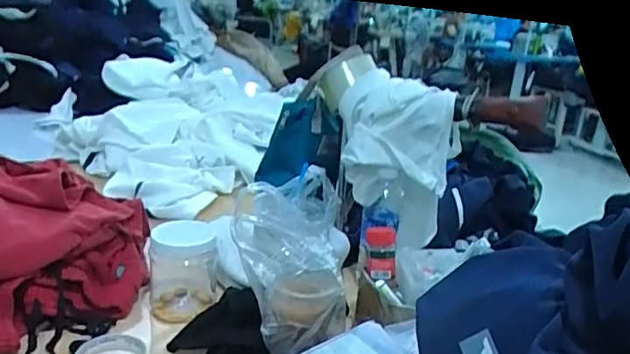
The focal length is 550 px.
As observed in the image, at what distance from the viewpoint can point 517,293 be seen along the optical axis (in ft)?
1.533

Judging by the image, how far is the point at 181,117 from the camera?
4.728 ft

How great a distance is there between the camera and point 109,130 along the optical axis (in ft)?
4.480

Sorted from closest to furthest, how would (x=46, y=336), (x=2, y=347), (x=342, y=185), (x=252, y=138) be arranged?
(x=2, y=347), (x=46, y=336), (x=342, y=185), (x=252, y=138)

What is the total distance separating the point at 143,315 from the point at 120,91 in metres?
1.008

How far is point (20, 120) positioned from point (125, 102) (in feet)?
1.285

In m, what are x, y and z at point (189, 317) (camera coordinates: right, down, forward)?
(-0.181, 0.202, 0.795)

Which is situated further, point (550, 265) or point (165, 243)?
point (165, 243)

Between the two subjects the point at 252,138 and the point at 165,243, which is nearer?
the point at 165,243

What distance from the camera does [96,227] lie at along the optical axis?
808mm

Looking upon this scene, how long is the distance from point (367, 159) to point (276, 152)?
0.177 meters

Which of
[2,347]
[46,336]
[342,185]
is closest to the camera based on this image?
[2,347]

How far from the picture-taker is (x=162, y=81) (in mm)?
1688

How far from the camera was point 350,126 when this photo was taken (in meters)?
0.889

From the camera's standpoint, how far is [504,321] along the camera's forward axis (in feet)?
1.491

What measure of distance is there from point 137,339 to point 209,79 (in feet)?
3.965

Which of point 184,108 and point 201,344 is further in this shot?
point 184,108

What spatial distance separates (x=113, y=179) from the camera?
1223 mm

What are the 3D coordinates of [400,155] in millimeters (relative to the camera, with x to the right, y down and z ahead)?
(130, -33, 845)

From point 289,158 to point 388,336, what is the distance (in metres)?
0.422

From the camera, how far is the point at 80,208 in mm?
803

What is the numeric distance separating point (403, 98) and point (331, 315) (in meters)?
0.350

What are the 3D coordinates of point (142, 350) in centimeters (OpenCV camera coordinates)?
(-22.7, 22.7, 72.7)
